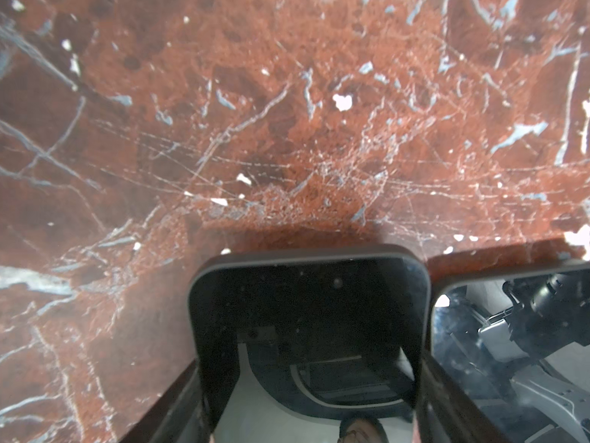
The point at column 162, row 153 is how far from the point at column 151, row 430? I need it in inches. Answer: Roughly 2.9 inches.
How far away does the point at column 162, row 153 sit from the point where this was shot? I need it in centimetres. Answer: Roughly 9.1 centimetres.
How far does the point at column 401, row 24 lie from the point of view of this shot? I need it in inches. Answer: Roughly 3.2 inches.
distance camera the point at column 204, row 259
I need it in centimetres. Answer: Roughly 9.7 centimetres.
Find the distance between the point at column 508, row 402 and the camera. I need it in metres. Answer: Roughly 0.096 metres.
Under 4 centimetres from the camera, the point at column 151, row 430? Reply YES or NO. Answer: NO.
